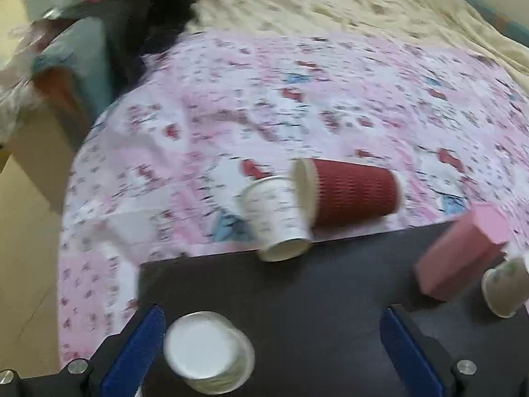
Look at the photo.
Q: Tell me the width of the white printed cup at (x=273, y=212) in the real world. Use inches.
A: 2 inches
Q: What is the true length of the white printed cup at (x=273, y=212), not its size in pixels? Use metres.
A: 0.09 metres
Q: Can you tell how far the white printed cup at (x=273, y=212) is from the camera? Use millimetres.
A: 287 millimetres
